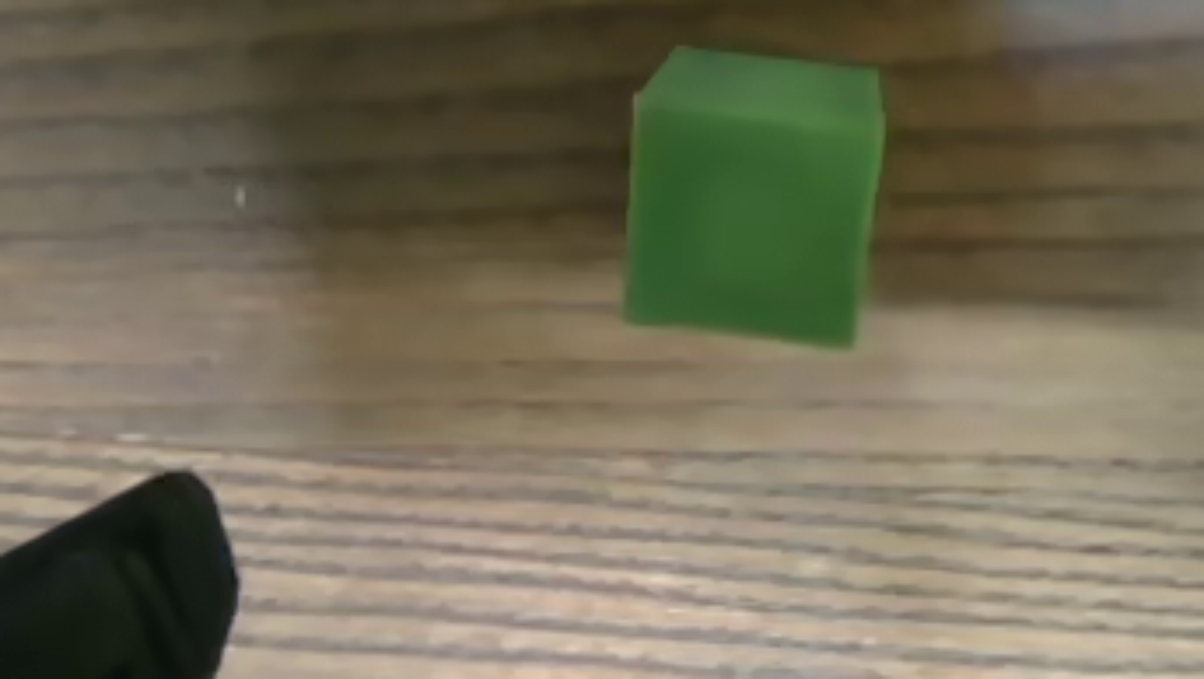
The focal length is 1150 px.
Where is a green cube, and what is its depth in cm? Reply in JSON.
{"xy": [754, 197], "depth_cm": 12.2}
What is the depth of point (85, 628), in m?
0.079
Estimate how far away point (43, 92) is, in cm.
15.1
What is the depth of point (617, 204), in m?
0.151
